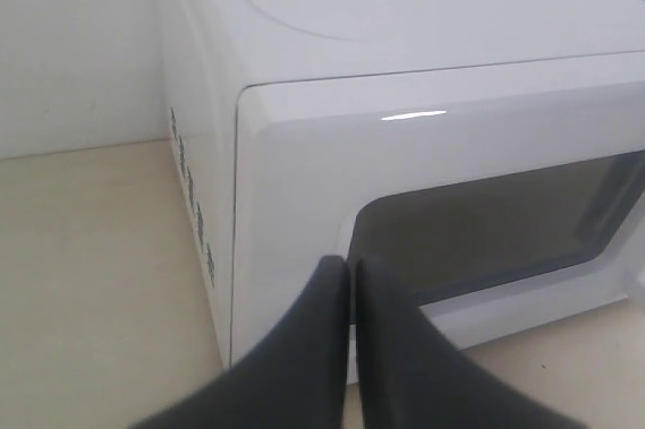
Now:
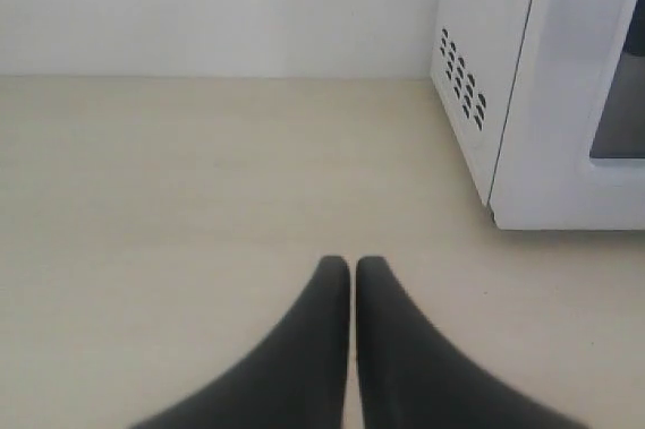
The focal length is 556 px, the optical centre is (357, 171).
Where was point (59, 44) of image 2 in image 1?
out of view
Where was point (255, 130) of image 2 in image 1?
out of view
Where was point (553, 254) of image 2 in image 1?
hidden
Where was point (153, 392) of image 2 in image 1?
out of view
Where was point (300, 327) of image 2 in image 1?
on the gripper
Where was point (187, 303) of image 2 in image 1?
out of view
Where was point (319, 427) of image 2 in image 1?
on the gripper
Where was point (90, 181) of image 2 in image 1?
out of view
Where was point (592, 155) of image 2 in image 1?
hidden
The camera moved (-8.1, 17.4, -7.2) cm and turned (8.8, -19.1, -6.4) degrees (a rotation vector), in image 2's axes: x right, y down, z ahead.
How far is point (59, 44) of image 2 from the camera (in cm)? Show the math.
Match in image 1: out of view, so can't triangulate
Estimated depth: about 63.9 cm
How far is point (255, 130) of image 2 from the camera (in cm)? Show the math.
Match in image 1: out of view, so can't triangulate
Estimated depth: about 58.2 cm
